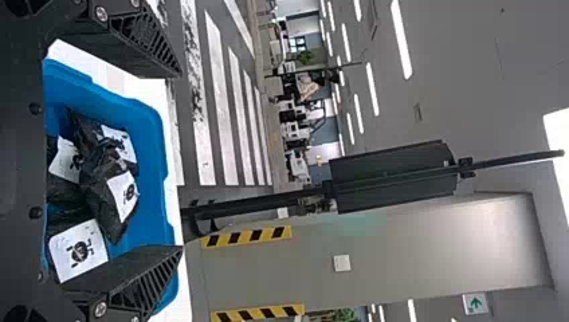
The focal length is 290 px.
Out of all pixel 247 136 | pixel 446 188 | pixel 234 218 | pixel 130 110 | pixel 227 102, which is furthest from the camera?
pixel 247 136

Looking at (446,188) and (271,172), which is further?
(271,172)

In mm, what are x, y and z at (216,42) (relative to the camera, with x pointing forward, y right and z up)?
(3942, -981, 1596)

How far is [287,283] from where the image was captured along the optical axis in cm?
239.5

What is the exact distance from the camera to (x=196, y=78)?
3.02m

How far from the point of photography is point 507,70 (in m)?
2.35

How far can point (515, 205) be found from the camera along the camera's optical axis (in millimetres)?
2246

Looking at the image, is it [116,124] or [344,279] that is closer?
[116,124]

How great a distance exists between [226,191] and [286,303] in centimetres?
152.3

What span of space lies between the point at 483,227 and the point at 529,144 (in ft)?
2.39

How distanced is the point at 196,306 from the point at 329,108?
5.90 metres

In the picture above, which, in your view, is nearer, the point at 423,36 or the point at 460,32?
the point at 460,32

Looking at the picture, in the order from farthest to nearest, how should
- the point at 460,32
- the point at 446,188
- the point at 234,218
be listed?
the point at 234,218 > the point at 460,32 > the point at 446,188

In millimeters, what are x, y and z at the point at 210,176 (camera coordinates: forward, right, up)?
(2986, -809, -172)

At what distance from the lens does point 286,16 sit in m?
7.35

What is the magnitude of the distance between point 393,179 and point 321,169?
222.21 inches

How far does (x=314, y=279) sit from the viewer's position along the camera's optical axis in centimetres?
237.5

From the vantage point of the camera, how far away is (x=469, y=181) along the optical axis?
315.1cm

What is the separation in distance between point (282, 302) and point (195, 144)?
62.99 inches

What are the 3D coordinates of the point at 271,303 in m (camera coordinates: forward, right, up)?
(2.390, -0.142, -1.189)

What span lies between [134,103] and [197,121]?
2526mm

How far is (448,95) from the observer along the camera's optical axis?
336.2 cm

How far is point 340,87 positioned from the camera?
290.04 inches
